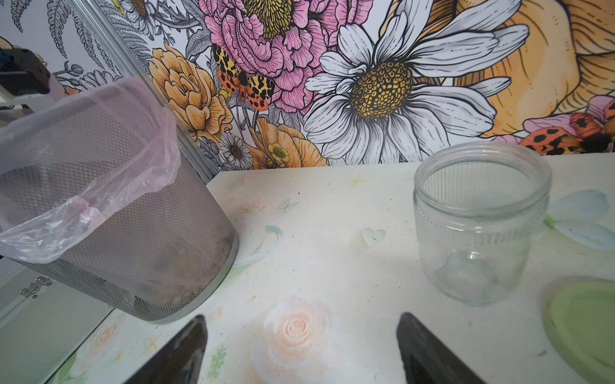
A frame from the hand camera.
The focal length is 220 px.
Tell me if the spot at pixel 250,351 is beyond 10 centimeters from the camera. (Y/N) Y
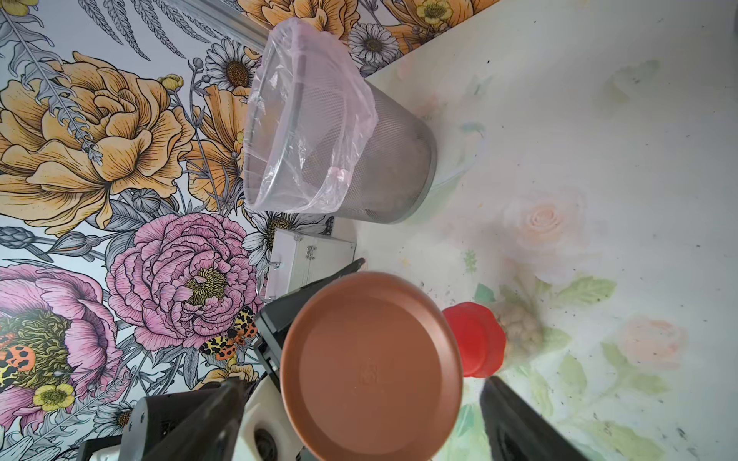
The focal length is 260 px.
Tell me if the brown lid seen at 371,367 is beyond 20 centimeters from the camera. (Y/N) N
